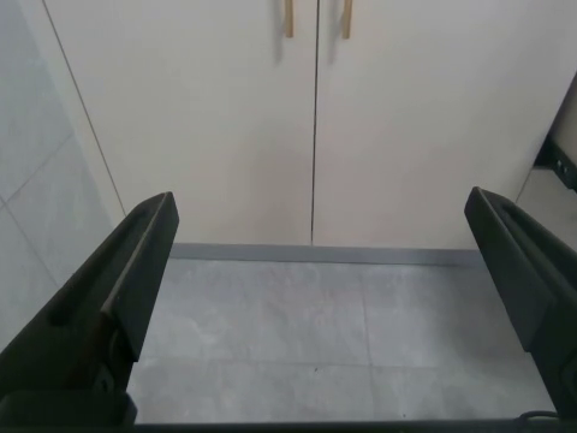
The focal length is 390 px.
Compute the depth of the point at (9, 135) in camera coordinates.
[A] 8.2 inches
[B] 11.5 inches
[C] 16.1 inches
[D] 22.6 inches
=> [D]
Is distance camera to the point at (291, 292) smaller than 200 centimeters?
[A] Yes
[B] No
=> [A]
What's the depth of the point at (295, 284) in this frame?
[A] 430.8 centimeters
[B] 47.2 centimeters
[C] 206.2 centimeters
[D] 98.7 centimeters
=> [D]
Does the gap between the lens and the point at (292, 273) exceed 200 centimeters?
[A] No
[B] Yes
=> [A]
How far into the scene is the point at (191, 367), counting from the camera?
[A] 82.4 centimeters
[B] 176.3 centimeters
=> [A]
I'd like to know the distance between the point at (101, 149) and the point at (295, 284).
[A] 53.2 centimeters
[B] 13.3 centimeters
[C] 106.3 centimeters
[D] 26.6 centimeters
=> [A]
